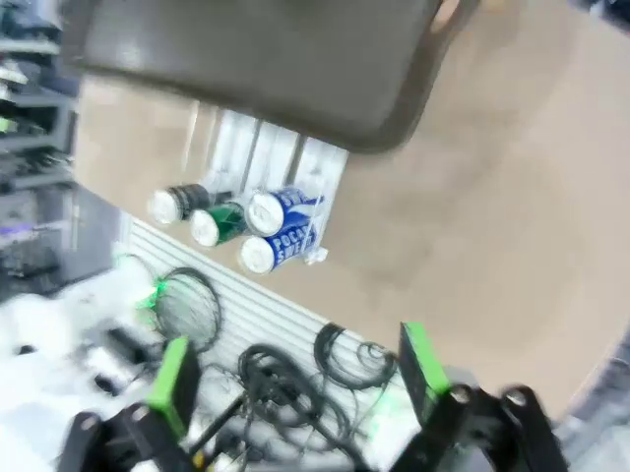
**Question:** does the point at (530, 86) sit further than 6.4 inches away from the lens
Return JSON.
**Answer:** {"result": true}

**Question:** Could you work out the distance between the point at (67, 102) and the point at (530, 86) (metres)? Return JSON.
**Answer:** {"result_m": 2.565}

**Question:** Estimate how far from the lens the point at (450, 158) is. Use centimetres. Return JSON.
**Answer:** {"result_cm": 44.3}

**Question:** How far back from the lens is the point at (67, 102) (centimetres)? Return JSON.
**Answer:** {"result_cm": 186.6}

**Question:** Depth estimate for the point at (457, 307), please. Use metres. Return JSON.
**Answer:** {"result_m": 0.484}

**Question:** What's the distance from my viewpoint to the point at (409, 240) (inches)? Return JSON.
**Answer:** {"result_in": 19.3}

